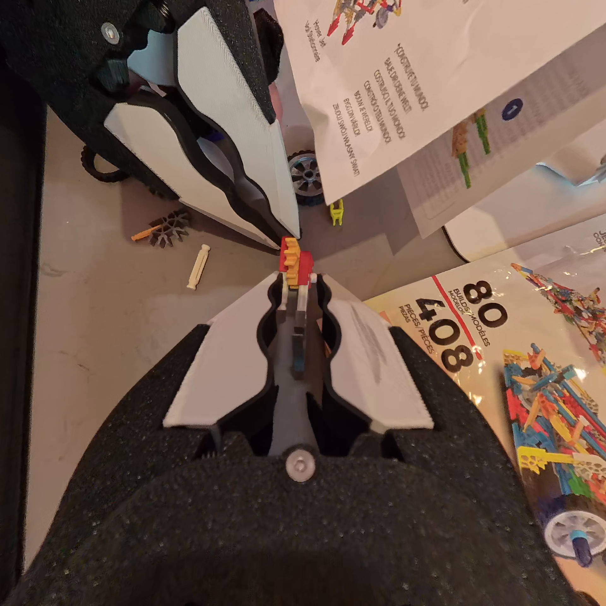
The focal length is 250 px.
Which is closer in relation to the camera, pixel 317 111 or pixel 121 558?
pixel 121 558

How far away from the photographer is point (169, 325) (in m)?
0.172

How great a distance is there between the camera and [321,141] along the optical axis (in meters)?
0.087

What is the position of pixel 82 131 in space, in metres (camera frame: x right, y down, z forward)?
(-0.100, -0.078, 0.116)

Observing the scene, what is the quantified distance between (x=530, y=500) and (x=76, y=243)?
326 mm

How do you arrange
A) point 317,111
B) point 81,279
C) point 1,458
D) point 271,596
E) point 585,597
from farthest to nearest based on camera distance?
1. point 81,279
2. point 1,458
3. point 585,597
4. point 317,111
5. point 271,596

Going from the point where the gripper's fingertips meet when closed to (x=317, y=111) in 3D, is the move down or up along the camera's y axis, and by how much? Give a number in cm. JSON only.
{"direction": "up", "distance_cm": 5.2}

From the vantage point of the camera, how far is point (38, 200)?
197mm

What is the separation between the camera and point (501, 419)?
0.145m

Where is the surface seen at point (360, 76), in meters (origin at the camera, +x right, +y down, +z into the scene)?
(0.018, -0.071, 0.079)

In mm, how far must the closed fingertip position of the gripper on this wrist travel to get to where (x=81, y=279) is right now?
161

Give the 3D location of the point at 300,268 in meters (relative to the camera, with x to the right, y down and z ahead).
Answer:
(-0.001, -0.021, 0.152)

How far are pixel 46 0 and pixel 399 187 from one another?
196 millimetres

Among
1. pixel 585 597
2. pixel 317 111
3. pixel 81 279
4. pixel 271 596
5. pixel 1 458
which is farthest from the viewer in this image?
pixel 81 279

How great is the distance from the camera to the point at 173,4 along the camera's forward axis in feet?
0.293

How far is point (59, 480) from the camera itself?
14.9 cm

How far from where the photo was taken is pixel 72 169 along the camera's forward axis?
0.204 metres

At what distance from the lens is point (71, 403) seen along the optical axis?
0.160 m

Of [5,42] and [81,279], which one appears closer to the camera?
[5,42]

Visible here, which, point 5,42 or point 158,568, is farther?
point 5,42

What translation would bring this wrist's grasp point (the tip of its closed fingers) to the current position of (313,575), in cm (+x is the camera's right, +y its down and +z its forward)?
(0.1, 5.6, -11.4)

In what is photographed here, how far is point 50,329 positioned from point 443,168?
10.08 inches

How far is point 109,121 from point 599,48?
179 mm

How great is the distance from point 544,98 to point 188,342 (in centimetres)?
14.8

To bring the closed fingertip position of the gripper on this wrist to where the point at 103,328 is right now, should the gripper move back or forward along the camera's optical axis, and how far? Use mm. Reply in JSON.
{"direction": "forward", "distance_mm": 19}

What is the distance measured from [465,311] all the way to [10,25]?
24.3 cm

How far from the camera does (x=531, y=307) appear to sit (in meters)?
0.165
